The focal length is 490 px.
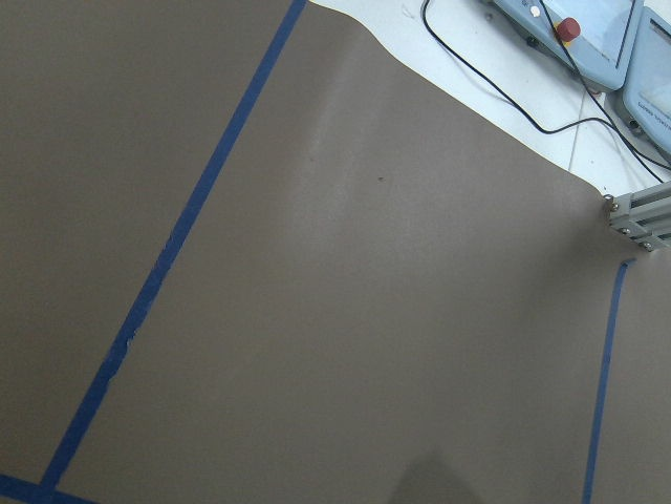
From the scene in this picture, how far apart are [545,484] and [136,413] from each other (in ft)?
1.074

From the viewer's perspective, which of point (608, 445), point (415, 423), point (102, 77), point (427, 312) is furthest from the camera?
point (608, 445)

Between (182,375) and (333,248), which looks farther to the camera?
(333,248)

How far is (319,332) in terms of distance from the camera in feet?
1.154

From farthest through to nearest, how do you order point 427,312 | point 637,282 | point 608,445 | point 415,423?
point 637,282, point 608,445, point 427,312, point 415,423

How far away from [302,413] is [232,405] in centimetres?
4.9

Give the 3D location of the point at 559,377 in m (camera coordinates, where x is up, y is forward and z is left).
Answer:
(-0.109, 0.433, -0.198)

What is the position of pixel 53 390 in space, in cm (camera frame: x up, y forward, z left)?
(-7.8, 27.9, 16.2)

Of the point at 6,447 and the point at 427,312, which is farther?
the point at 427,312

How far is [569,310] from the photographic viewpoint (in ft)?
1.495

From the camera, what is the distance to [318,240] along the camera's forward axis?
0.367m

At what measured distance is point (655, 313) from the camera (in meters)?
0.504

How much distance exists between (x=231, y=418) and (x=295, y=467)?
0.055 meters

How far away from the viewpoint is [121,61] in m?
0.335

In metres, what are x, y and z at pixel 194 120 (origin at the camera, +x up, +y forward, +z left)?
(0.096, 0.348, 0.101)

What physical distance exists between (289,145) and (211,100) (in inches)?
2.57

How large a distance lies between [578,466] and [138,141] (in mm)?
439

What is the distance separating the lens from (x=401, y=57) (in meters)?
0.576

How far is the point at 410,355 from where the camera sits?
37.7cm

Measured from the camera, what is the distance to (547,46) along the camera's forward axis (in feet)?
2.153

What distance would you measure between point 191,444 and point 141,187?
0.552 feet

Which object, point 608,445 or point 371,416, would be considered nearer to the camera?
point 371,416

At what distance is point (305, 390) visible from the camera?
1.111 ft
